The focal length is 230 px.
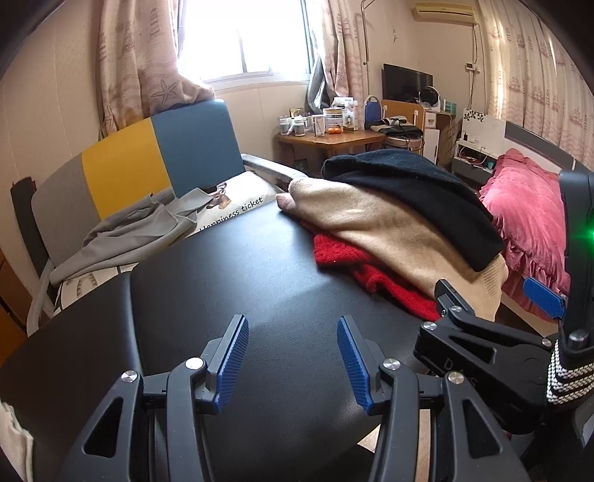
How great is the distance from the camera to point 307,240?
19.35 inches

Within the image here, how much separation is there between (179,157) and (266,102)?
29.60 inches

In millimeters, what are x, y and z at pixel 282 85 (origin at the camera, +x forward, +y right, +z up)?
(1245, -60, 1199)

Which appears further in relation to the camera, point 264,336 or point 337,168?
point 337,168

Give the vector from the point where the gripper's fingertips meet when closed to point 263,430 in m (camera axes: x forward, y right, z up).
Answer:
(0.084, -0.033, -0.171)

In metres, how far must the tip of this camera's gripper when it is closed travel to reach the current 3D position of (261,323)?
0.23

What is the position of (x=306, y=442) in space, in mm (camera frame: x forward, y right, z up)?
(200, 17, -213)

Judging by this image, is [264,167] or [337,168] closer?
[337,168]

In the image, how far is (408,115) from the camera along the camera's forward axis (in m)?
1.54

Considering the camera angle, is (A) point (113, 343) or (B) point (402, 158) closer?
(A) point (113, 343)

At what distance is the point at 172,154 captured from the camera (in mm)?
875

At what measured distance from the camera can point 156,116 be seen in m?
0.79

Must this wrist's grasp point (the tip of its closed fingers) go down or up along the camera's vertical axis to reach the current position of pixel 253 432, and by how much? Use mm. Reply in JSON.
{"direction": "down", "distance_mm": 175}

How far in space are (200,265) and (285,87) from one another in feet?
4.79

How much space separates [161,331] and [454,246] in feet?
1.71

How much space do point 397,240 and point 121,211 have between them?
992 millimetres

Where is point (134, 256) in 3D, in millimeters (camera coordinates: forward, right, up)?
(697, -576, 7)

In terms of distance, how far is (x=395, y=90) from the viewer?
167.4 centimetres

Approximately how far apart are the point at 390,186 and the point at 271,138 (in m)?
1.28

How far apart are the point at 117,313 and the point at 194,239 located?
26.8 cm

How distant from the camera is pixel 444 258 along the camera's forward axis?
1.060 feet

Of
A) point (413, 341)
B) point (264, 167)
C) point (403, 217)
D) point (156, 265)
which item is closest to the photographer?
point (413, 341)

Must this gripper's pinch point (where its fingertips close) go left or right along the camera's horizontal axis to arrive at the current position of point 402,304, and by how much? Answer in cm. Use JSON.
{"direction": "right", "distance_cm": 18.2}

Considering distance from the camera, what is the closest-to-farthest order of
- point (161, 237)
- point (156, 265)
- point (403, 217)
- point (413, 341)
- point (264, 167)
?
1. point (413, 341)
2. point (403, 217)
3. point (156, 265)
4. point (161, 237)
5. point (264, 167)

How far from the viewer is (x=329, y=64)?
3.803ft

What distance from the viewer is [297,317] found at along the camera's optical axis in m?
0.34

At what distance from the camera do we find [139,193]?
841 millimetres
